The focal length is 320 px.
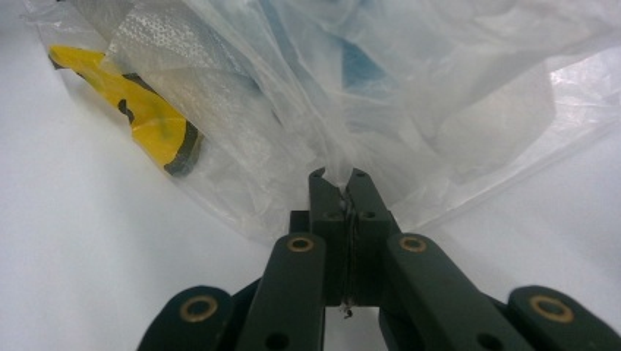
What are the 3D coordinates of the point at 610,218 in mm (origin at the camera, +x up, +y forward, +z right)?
(-14, 101, 96)

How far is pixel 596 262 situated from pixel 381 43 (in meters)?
0.11

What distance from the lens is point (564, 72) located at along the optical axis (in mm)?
130

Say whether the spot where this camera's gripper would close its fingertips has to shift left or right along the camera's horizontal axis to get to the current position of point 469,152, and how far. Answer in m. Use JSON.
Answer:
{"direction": "right", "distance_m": 0.040}

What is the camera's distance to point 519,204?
0.10 m

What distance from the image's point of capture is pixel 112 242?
12.0 centimetres

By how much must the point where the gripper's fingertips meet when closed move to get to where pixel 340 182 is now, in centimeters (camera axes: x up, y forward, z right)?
(0.4, -1.3, 0.1)

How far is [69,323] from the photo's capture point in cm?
10.7

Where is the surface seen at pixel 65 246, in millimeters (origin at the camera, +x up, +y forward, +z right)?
(-28, 122, -95)

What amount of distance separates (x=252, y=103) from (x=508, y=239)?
102mm

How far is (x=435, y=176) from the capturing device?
0.10m

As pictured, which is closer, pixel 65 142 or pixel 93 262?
pixel 93 262

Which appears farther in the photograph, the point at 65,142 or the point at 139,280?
the point at 65,142

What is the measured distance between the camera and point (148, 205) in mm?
127

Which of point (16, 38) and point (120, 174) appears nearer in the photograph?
point (120, 174)

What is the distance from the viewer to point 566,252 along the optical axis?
9.8cm

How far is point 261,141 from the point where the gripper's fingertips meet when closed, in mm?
33

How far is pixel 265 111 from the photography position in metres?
0.12

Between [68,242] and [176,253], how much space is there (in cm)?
4.7

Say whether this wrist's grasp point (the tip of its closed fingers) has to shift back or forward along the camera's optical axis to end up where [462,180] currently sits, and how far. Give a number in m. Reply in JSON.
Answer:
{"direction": "back", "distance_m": 0.019}

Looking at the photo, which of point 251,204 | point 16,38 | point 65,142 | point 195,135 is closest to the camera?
point 251,204

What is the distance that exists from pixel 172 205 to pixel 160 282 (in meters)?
0.03

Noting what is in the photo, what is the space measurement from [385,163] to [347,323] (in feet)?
0.16

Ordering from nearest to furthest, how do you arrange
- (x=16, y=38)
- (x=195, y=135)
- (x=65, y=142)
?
(x=195, y=135), (x=65, y=142), (x=16, y=38)

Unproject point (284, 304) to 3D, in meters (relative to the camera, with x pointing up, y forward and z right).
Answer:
(-0.022, 0.054, -0.004)

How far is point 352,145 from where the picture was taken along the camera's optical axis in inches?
4.33

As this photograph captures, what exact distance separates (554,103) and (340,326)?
10.3cm
